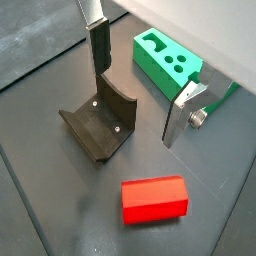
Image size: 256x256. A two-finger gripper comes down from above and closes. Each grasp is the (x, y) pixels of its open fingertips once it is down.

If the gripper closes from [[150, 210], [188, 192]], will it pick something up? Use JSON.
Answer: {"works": false, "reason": "finger_hits_object"}

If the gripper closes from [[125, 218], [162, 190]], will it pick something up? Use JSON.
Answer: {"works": false, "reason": "too_narrow"}

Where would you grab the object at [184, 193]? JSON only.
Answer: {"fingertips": [[148, 177], [156, 231]]}

